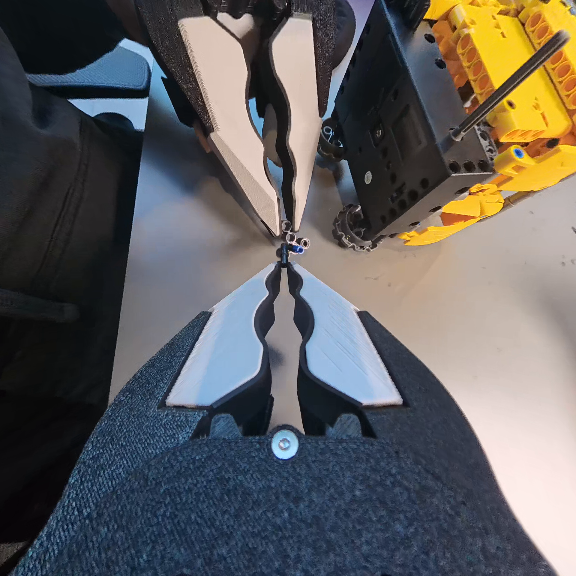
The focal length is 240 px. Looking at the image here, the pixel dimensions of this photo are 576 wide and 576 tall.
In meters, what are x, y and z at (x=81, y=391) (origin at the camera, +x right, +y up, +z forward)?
(-0.127, -0.064, 0.149)

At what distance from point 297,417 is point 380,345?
0.308 ft

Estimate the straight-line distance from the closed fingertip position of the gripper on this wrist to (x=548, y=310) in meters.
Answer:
0.221

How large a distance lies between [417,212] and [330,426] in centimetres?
11.3

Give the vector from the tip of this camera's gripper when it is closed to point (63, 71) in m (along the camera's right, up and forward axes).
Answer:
(-0.210, 0.188, 0.073)

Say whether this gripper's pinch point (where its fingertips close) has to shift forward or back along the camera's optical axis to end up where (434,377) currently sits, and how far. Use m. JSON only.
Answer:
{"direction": "back", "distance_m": 0.082}

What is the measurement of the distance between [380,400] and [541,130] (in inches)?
5.46

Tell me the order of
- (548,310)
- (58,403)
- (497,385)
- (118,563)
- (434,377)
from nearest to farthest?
(118,563), (434,377), (58,403), (497,385), (548,310)

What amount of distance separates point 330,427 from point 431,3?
0.627ft

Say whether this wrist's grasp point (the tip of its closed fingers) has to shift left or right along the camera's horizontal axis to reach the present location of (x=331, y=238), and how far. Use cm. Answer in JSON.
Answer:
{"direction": "right", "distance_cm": 3.5}

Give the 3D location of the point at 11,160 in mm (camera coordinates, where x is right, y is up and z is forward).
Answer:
(-144, 67, 126)

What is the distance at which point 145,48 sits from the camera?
1.099 feet

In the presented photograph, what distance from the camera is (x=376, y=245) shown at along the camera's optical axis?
18.2 cm

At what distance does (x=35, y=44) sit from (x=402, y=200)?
30.6cm

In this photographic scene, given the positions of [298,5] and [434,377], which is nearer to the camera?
[434,377]

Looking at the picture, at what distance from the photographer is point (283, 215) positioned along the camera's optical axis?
0.604ft

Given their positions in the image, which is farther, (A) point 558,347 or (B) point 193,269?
(A) point 558,347

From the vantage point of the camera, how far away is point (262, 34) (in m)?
0.127

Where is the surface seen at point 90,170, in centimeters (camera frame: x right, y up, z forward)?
(-13.5, 8.0, 16.5)

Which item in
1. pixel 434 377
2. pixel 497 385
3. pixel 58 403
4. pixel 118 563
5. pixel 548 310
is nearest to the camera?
pixel 118 563

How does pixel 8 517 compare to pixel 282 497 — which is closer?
pixel 282 497

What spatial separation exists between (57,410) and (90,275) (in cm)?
8.2

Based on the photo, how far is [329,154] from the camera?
19.6cm

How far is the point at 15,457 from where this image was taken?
132 mm

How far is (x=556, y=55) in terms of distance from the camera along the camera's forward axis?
11.5cm

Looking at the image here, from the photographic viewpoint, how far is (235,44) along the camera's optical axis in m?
0.109

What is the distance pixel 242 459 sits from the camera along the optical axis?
0.049m
